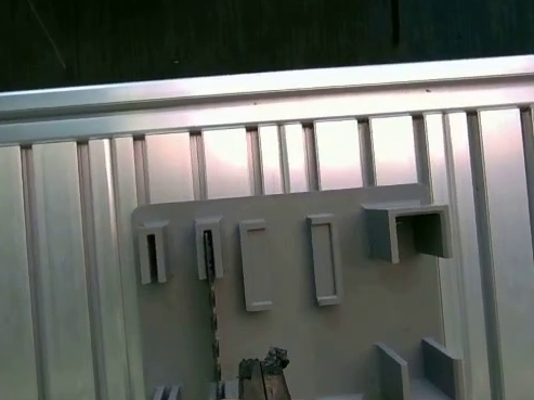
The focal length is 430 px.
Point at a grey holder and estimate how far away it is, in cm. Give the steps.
Position in the image: (435, 394)
Opposite edges: (379, 381), (462, 375)
Span in the image = sqrt((462 - 379)^2 + (381 - 375)^2) = 83 px
True span ≈ 5.2 cm
Distance from the camera = focal length * true span / span in the image = 430 * 5.2 / 83 = 26.9 cm
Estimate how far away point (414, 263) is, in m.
0.30
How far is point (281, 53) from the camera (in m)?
1.13
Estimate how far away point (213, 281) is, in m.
0.28
